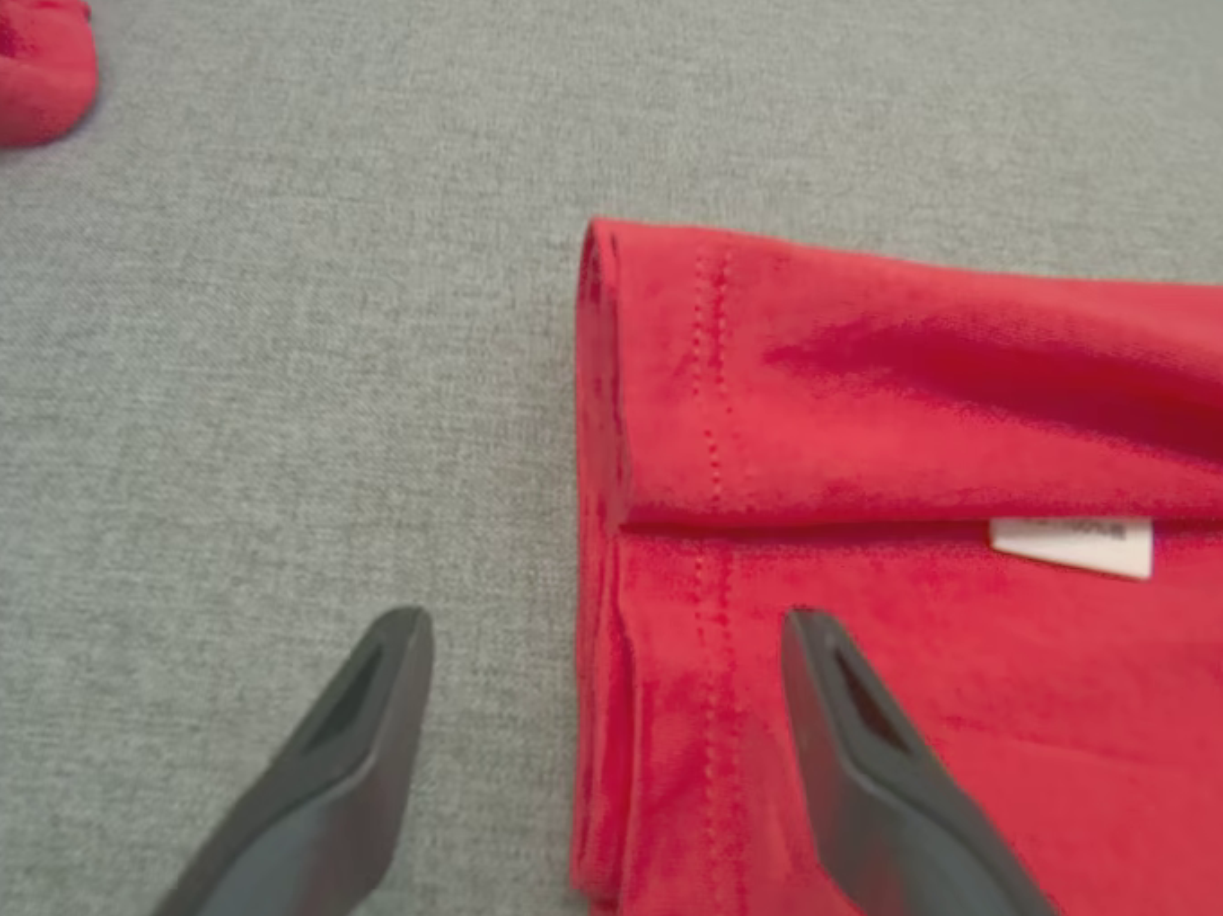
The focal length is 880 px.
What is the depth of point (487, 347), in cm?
15.4
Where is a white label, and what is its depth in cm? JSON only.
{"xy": [1078, 541], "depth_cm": 13.8}
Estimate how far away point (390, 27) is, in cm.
21.6
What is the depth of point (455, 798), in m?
0.116
